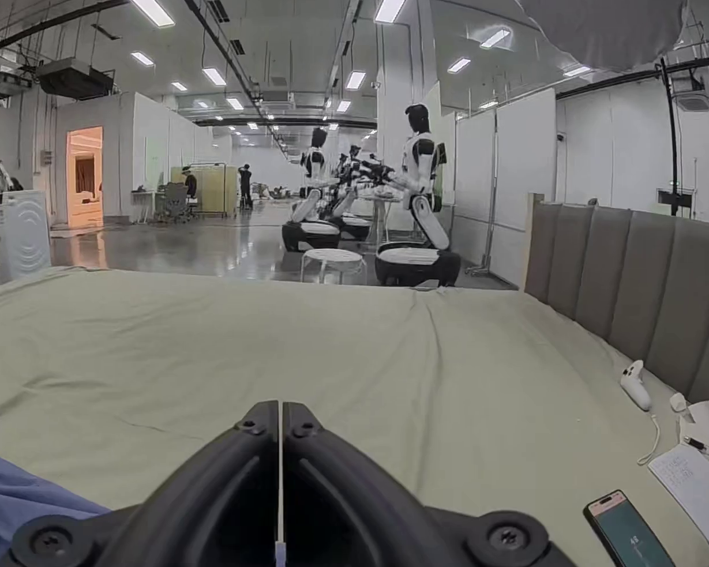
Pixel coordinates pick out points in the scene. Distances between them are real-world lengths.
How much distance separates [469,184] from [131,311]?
4005 millimetres

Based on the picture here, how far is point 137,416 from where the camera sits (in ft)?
1.183

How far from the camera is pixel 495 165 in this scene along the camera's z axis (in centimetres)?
327.2

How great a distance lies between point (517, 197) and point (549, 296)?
88.47 inches

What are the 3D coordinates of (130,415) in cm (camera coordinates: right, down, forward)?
(-29.8, 19.2, 35.8)

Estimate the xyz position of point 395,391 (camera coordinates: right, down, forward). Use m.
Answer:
(0.072, 0.177, 0.530)

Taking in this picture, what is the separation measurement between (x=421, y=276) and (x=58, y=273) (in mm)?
2427

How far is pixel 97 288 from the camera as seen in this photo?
83.0 centimetres

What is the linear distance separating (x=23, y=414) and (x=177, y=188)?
7211mm

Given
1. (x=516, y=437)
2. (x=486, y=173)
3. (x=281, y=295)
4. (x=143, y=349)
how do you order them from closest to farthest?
(x=516, y=437), (x=143, y=349), (x=281, y=295), (x=486, y=173)

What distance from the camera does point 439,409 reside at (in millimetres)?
486

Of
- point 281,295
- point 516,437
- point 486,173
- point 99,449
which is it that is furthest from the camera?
point 486,173

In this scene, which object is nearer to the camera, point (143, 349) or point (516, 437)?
point (516, 437)

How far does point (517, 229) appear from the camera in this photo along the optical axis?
116.64 inches

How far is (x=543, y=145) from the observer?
2.435 meters

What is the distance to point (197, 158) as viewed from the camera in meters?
7.333

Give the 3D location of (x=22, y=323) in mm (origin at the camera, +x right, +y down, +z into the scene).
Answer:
(-782, 114, 502)

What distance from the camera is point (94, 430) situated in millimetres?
307

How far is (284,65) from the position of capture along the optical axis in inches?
306.76

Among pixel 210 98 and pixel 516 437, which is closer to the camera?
pixel 516 437

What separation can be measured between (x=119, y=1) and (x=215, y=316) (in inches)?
206.57

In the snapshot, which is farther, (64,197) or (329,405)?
(64,197)

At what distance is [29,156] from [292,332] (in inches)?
330.52
